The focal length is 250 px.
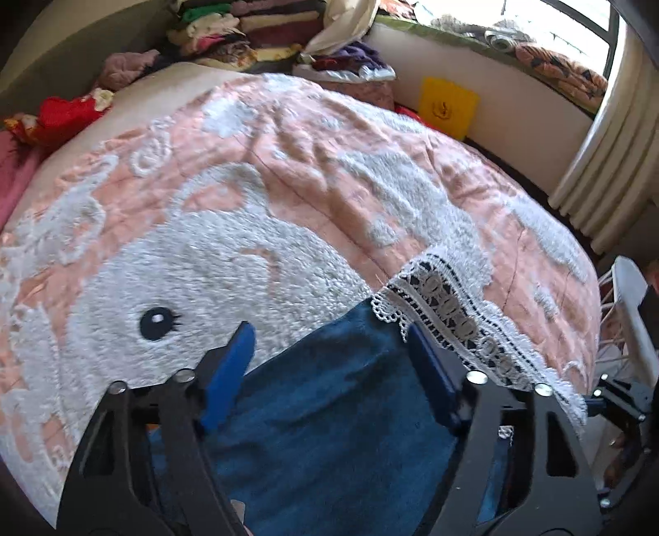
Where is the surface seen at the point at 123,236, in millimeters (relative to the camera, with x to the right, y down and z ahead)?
(-192, -26, 179)

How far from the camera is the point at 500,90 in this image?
2.843 feet

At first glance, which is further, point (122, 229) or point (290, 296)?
point (122, 229)

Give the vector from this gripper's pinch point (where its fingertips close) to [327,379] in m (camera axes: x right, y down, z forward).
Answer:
(0.000, 0.021, -0.017)

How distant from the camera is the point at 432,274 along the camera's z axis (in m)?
0.136

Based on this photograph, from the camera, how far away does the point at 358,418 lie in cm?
10.8

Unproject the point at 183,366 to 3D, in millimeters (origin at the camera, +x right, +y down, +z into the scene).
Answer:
(-87, 62, 126)

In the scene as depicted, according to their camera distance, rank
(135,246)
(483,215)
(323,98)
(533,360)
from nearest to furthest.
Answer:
1. (533,360)
2. (135,246)
3. (483,215)
4. (323,98)

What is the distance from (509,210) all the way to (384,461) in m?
0.272

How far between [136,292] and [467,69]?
159.2 cm

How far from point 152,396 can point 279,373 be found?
6.4 centimetres

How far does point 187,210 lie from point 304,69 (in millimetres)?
1315

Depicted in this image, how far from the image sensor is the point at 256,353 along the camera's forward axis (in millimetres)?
133

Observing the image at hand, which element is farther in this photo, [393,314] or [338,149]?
[338,149]

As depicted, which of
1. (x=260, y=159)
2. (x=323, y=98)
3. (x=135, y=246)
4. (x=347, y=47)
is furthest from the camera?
(x=347, y=47)

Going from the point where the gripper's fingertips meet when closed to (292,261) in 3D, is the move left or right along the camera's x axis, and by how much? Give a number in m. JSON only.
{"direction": "left", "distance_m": 0.024}

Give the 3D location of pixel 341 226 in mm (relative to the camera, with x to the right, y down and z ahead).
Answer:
(9, -28, 189)

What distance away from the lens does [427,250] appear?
0.489ft

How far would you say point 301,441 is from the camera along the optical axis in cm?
9.8

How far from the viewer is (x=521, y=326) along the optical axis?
0.497ft

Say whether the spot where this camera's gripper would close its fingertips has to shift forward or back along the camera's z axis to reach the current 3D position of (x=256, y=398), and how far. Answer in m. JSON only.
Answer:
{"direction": "back", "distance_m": 0.025}

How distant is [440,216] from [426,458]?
18.7cm

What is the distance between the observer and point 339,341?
12.2 cm

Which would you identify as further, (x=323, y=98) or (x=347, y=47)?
(x=347, y=47)

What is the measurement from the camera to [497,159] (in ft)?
3.700

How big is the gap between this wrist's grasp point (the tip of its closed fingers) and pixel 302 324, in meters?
0.020

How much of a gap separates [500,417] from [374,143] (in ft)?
0.910
